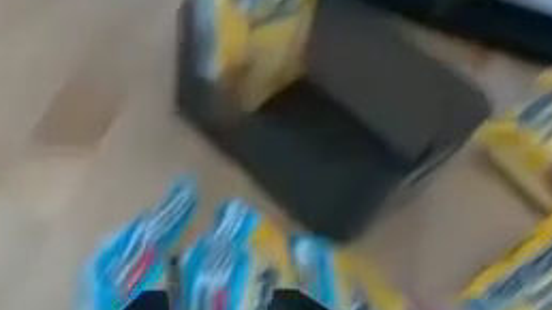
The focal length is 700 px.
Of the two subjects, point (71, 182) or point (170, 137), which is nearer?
point (71, 182)

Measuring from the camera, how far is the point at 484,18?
2.317 ft

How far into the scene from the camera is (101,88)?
525 mm

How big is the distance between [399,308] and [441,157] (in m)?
0.192

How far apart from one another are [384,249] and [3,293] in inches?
10.12

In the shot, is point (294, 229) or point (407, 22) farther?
point (407, 22)

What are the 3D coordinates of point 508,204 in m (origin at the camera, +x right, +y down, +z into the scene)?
(0.172, 0.039, 0.562)

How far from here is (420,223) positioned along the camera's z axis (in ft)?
1.708

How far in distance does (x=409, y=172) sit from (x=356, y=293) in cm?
16.5

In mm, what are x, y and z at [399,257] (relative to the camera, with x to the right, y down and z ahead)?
(81, 71, 493)

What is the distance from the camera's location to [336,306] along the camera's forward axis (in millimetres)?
297

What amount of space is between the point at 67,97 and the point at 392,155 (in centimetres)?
25.4

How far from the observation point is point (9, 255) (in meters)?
0.400

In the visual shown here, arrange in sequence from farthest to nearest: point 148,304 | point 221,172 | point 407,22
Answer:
point 407,22 > point 221,172 > point 148,304

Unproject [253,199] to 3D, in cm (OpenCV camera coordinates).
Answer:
(-1.7, 3.2, 49.0)

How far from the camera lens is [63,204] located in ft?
1.437

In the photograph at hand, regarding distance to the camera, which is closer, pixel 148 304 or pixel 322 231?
pixel 148 304

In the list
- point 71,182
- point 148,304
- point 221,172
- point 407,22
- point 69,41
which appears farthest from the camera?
point 407,22

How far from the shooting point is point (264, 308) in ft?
0.883

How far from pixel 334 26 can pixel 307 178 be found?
0.486ft

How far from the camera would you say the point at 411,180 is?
1.524ft

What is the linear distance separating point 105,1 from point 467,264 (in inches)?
14.36

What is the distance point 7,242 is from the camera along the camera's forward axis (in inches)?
15.96
